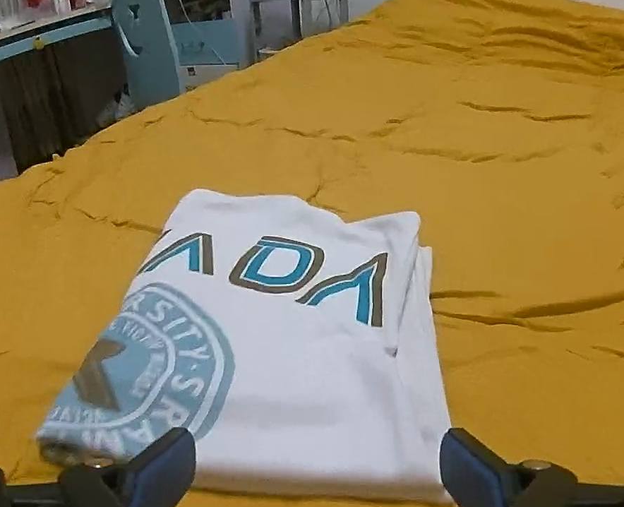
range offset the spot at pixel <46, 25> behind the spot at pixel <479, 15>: 0.47 m
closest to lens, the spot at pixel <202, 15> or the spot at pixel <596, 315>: The spot at pixel <596, 315>
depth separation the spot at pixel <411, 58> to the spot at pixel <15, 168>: 1.28 m
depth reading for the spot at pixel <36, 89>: 2.40 m
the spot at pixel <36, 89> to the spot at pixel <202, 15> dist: 1.18 m
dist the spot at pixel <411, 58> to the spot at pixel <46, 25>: 1.48 m
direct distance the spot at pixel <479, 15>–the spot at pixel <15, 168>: 2.30 m
